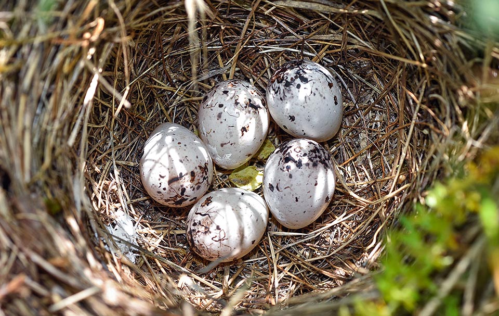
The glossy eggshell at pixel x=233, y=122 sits 12 cm from the camera.
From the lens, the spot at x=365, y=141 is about 13 cm away.
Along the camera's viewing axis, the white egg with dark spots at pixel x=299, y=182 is 12 cm out.
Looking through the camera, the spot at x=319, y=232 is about 13 cm away.
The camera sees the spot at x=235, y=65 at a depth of 13 cm.
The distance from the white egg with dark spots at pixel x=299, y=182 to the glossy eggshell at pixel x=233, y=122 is 2 cm.
